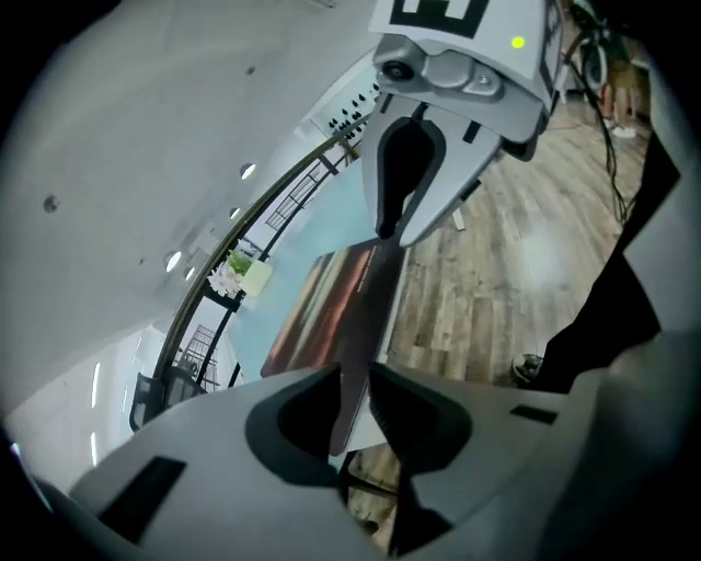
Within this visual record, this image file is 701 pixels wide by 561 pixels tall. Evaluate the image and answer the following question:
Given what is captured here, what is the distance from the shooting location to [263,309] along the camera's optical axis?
0.39 metres

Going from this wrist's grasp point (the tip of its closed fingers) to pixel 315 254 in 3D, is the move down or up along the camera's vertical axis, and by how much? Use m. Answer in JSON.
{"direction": "up", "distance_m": 0.110}

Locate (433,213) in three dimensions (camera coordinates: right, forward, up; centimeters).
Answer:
(5.0, 9.1, 4.2)

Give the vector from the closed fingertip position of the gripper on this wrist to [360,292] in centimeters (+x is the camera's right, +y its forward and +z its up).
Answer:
(0.2, 6.9, 4.2)

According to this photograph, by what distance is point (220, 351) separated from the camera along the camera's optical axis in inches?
137.33

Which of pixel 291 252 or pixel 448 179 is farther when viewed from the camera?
pixel 291 252

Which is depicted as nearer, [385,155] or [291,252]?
[385,155]

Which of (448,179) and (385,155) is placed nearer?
(448,179)

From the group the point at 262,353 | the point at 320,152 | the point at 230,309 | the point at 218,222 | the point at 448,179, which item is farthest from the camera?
the point at 218,222

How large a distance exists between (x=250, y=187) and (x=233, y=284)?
604.0 cm

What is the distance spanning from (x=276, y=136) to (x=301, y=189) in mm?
1850

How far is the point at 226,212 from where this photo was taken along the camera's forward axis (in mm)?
4903

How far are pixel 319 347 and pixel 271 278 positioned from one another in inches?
16.25

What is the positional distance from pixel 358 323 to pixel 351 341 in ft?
0.06

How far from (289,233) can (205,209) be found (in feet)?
19.10

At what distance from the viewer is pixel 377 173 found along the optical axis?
11.1cm

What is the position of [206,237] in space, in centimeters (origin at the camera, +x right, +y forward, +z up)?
(-495.3, 447.7, 151.8)

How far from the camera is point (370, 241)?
22.4cm

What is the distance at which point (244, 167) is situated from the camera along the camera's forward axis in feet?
11.33

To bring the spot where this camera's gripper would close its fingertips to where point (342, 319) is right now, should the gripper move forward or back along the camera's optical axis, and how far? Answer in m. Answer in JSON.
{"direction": "forward", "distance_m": 0.063}

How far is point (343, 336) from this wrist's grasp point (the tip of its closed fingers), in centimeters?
5.1

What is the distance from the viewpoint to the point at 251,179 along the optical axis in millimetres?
4311

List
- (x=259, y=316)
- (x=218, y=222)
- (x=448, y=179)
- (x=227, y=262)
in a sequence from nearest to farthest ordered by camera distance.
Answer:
(x=448, y=179) < (x=259, y=316) < (x=227, y=262) < (x=218, y=222)

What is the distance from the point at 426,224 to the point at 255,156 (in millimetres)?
5683

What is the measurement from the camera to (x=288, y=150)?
3897 millimetres

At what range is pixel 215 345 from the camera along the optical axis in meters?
0.69

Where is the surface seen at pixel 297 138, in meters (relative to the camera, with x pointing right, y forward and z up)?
(-1.522, 3.672, 4.040)
